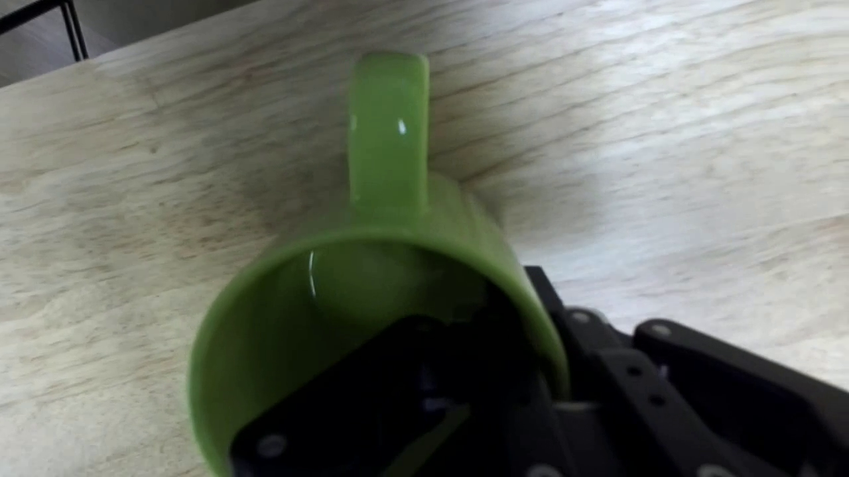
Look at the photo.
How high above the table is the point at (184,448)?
roughly 0.0 centimetres
